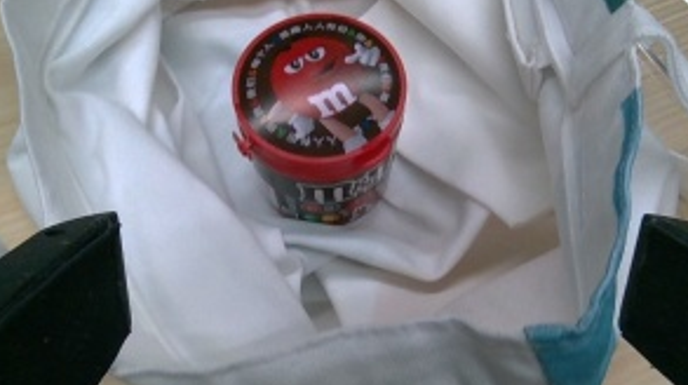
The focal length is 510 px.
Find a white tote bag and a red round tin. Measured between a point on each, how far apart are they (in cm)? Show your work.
White tote bag: at (390, 341), depth ≈ 13.0 cm
Red round tin: at (318, 85), depth ≈ 18.2 cm
Offset in the image plane ≈ 8.3 cm
Depth offset = 18.2 − 13.0 = 5.2 cm
Distance = √(offset in the image plane² + depth offset²) = √(8.3² + 5.2²) = 9.8 cm
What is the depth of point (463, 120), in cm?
25.4
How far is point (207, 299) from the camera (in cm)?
17.1
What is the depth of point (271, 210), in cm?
24.6
